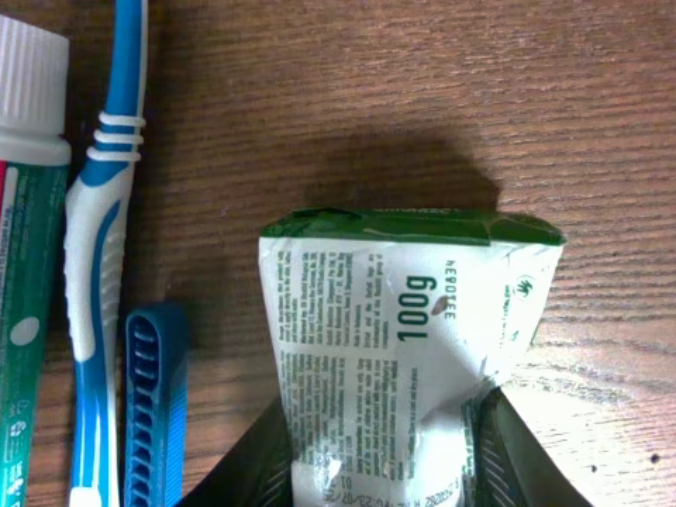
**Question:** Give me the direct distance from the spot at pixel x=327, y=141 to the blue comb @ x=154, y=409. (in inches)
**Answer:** 2.7in

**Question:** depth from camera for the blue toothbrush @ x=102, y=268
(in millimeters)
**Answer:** 95mm

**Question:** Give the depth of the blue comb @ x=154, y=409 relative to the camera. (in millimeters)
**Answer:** 101mm

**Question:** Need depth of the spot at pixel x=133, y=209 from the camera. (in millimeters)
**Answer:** 103mm

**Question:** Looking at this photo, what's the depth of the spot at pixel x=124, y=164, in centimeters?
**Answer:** 9.2cm

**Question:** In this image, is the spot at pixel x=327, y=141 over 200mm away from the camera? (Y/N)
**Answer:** N

